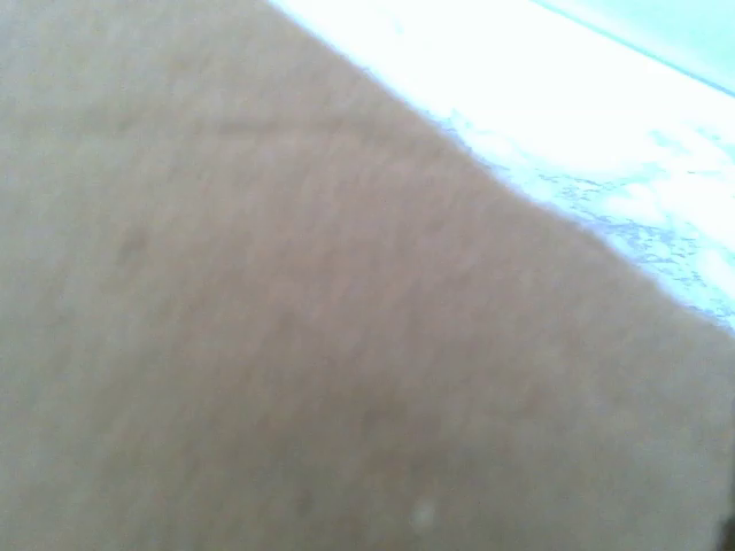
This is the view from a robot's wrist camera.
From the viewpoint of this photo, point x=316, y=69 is 25.5 centimetres away.
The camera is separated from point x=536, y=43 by 29.1 centimetres.
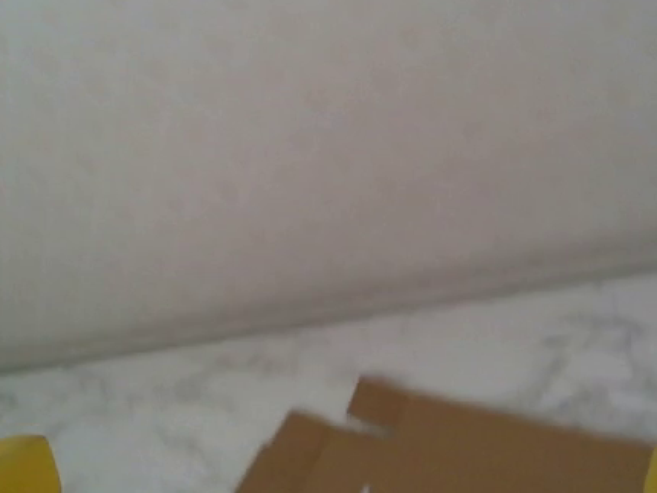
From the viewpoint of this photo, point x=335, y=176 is 60.0 centimetres away.
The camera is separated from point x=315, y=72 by 52.6 centimetres.
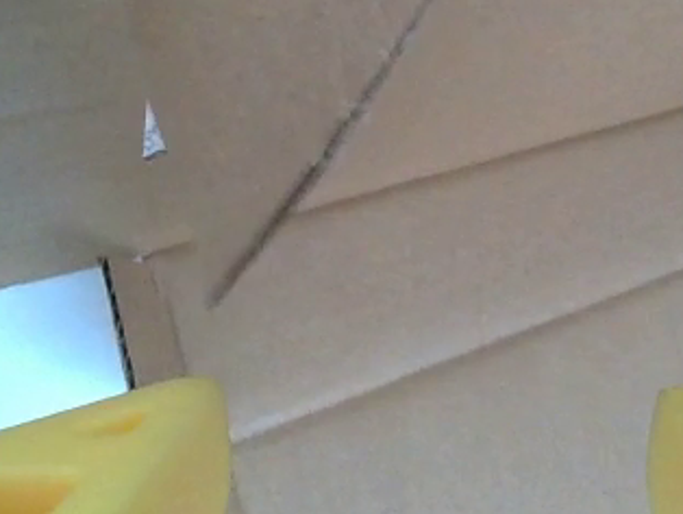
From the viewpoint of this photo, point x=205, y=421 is 9.2 centimetres away.
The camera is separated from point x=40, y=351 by 20.9 centimetres.
